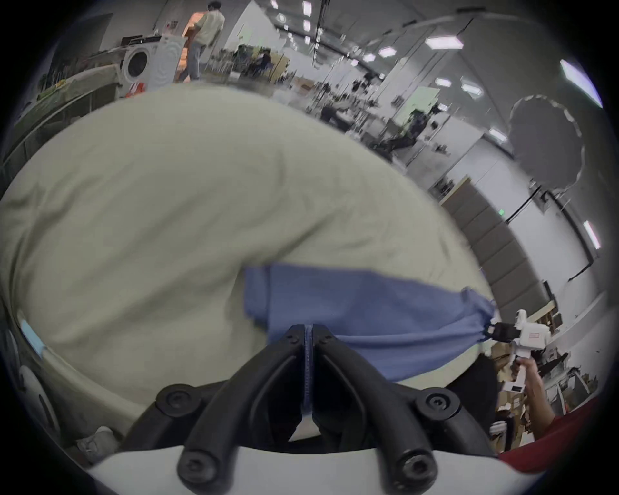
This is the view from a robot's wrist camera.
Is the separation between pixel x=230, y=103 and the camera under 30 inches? Yep.
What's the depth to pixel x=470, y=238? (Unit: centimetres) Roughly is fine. Roughly 97 centimetres.
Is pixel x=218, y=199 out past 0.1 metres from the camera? Yep.
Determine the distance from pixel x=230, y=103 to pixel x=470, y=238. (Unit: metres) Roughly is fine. Roughly 1.53 metres.
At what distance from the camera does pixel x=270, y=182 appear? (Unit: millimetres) Roughly 247 millimetres.
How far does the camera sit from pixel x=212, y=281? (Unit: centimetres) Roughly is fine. Roughly 13 centimetres.
